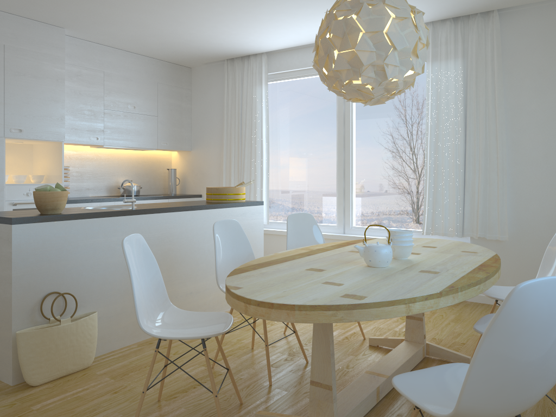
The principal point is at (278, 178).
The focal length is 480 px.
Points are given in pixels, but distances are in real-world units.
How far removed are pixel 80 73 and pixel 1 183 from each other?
1.52 metres

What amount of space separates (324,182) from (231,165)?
1.28 m

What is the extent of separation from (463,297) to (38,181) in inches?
174

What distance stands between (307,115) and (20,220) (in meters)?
3.61

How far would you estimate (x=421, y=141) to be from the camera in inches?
194

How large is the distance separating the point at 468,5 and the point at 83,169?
4502mm

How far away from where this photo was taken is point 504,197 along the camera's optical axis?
4.34m

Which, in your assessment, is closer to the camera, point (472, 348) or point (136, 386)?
point (136, 386)

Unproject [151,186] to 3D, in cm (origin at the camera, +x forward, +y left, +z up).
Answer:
(658, 174, -11)

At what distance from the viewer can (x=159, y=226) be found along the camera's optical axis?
11.8 ft

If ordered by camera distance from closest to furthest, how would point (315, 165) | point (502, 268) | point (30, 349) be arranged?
1. point (30, 349)
2. point (502, 268)
3. point (315, 165)

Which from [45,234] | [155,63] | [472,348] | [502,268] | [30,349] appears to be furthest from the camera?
[155,63]

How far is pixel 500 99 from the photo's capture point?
4362mm

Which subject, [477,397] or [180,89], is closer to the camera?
[477,397]

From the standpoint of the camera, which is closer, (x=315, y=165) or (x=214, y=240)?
(x=214, y=240)

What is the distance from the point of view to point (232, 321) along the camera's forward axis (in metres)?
2.36

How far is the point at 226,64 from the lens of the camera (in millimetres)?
6216

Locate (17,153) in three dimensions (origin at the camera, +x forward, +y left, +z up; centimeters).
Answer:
(509, 276, 26)

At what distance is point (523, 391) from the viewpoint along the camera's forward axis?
4.59 feet

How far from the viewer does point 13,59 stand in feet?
14.7

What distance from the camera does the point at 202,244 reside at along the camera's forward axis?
3979 millimetres

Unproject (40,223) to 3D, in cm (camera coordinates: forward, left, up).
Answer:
(285, 141, -27)

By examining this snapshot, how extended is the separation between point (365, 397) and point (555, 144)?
302 centimetres
